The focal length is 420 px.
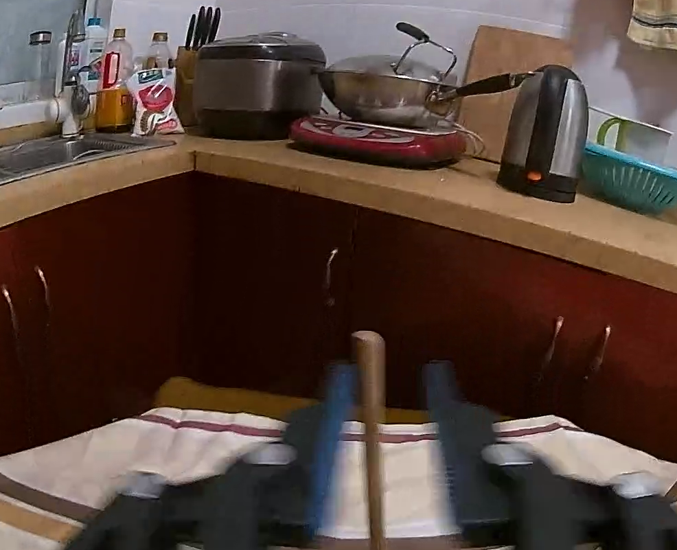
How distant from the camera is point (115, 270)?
2.158ft

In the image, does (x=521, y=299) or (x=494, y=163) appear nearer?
(x=521, y=299)

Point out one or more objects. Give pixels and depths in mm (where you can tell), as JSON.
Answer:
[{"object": "wooden stick", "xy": [375, 478]}, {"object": "L-shaped countertop", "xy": [527, 210], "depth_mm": 556}, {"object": "striped tablecloth", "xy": [46, 513]}]

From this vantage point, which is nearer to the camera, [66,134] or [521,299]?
[521,299]

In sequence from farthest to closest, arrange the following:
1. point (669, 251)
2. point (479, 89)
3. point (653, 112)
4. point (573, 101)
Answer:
point (653, 112), point (479, 89), point (573, 101), point (669, 251)

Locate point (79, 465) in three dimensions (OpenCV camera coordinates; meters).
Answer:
(-0.261, 0.184, 0.330)

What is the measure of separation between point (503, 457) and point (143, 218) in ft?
2.400

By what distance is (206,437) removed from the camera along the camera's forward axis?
39.8cm

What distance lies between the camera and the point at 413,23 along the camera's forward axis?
99.4 cm

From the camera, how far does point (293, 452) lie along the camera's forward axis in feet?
0.274

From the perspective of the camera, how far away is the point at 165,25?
3.677 ft

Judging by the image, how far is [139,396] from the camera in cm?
75.8

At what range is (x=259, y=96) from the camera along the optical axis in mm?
818

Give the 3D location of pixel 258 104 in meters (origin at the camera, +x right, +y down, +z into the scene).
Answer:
(-0.174, -0.353, 0.824)

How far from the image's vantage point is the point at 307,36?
3.770 ft

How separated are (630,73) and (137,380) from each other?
4.297 feet

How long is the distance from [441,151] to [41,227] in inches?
27.43

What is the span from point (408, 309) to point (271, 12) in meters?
1.105
